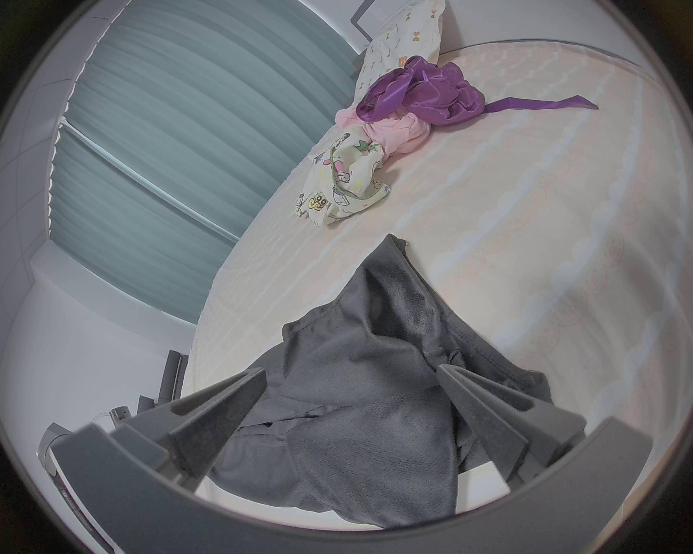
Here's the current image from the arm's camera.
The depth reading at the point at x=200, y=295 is 184.7 cm.
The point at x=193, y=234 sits 139.2 cm from the camera.
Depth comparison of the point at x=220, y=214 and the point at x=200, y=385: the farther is the point at x=220, y=214.
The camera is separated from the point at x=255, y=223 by 103.7 cm.
